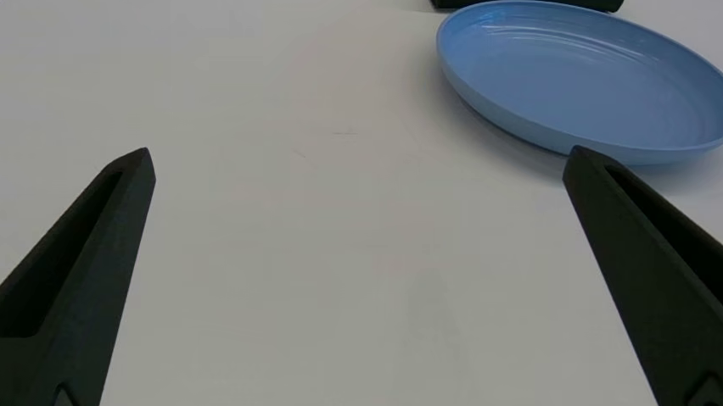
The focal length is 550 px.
distance between the spot at (409, 97) and the spot at (596, 93) (centimetres) = 14
plate visible = yes
